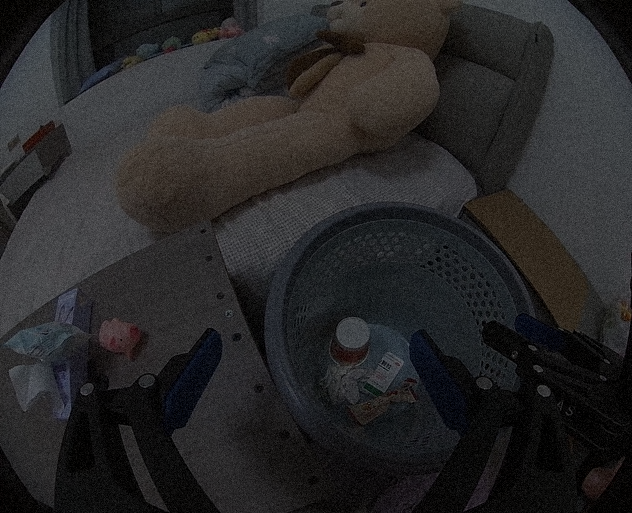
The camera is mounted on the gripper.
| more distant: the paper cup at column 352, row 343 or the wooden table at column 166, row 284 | paper cup |
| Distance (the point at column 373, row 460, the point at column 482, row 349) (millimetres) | 207 |
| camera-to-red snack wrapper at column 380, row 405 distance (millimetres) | 323 |
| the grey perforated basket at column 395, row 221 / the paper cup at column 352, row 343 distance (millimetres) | 189 |
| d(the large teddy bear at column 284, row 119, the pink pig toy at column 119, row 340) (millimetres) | 504 |
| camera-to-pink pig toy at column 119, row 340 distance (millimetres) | 152 |
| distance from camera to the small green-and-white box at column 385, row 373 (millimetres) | 359 |
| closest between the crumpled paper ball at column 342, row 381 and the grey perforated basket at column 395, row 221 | grey perforated basket |
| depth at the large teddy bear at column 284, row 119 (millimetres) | 460 |
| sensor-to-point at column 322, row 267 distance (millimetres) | 261 |
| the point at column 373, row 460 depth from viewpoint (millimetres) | 114 |
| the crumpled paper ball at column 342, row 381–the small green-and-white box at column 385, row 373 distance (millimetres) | 74 |
